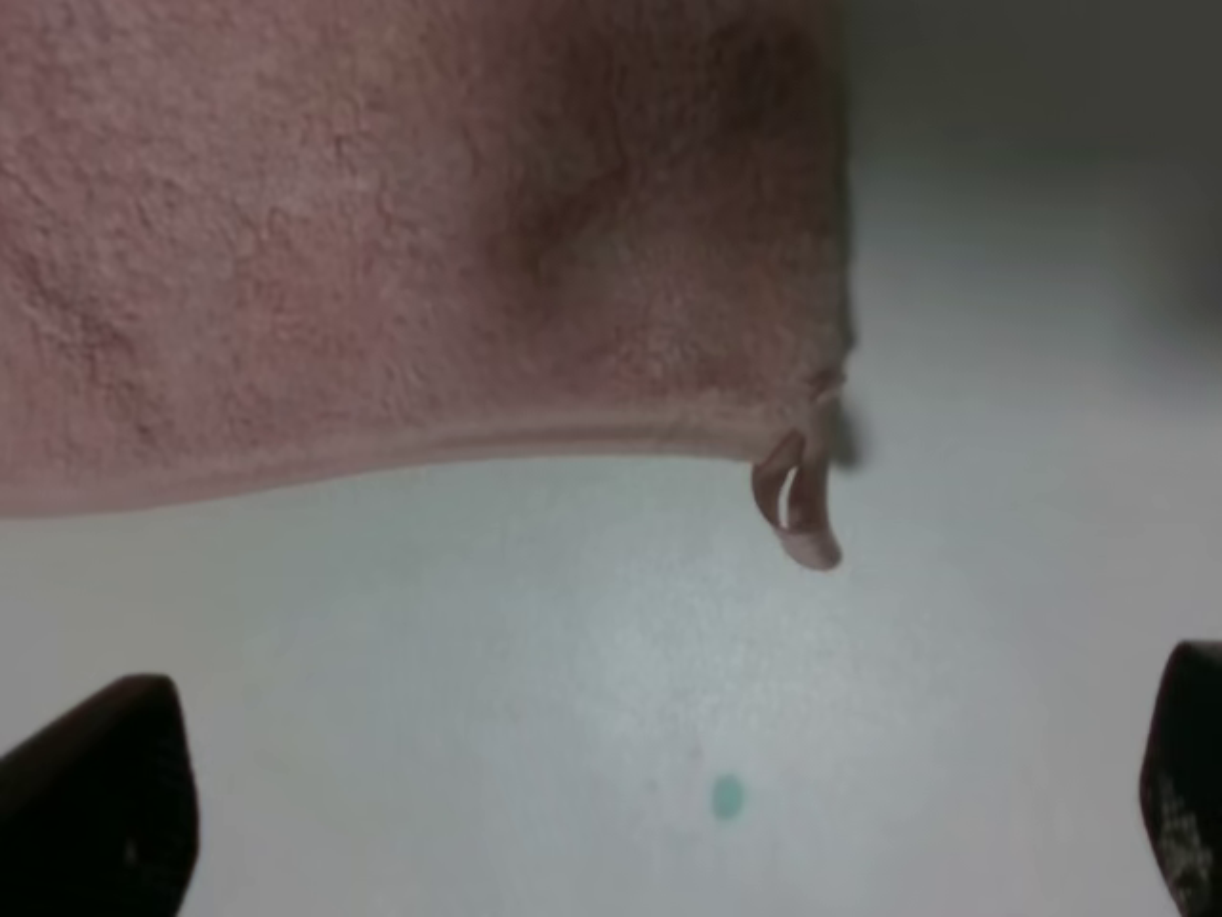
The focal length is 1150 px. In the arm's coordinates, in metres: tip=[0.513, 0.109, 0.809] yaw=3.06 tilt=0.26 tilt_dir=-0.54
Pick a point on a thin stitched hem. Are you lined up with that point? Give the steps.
Thin stitched hem: at (382, 449)
Spot straight below the gripper: (731, 547)
Gap right in the picture: about -0.057 m
Gap up in the picture: about 0.012 m
Picture right, in the arm's axes = (cos(yaw), sin(yaw)) = (cos(3.06), sin(3.06)) = (-0.997, 0.082)
Picture up, in the arm's axes = (-sin(yaw), cos(yaw)) = (-0.082, -0.997)
Move = gap right * picture right + gap up * picture up = -0.057 * (-0.997, 0.082) + 0.012 * (-0.082, -0.997) = (0.056, -0.017) m
New position = tip + move = (0.513, 0.109) + (0.056, -0.017) = (0.569, 0.092) m
Distance to move = sqrt(0.056^2 + (-0.017)^2) = 0.059 m
Lined up (within 0.02 m)? 0.059 >= 0.02, so no
